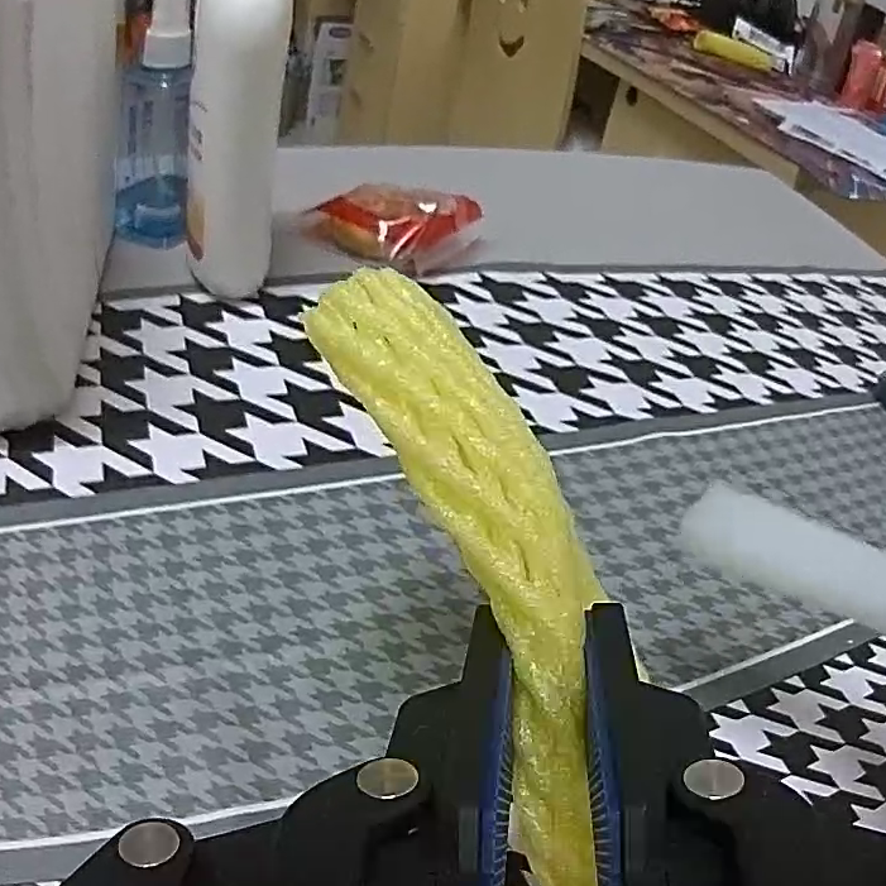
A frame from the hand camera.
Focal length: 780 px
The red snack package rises 1 inch from the table.
